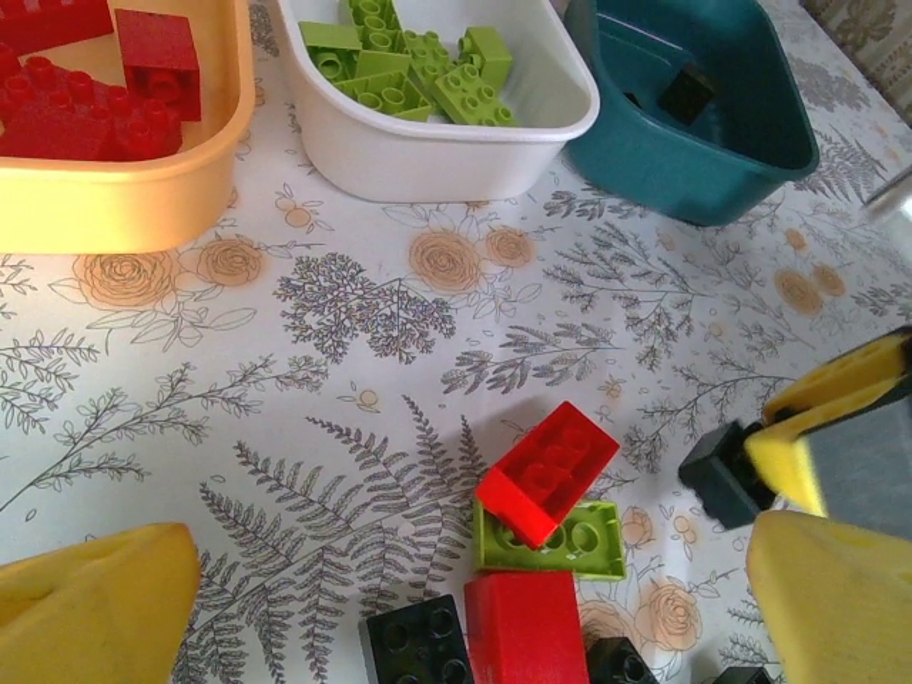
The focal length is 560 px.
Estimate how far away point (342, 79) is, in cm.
32.1
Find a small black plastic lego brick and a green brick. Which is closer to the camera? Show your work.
Small black plastic lego brick: pixel (416, 640), depth ≈ 18.5 cm
Green brick: pixel (584, 547), depth ≈ 23.4 cm
Compare the depths: 18.5 < 23.4
Answer: small black plastic lego brick
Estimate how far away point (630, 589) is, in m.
0.24
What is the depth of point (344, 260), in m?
0.28
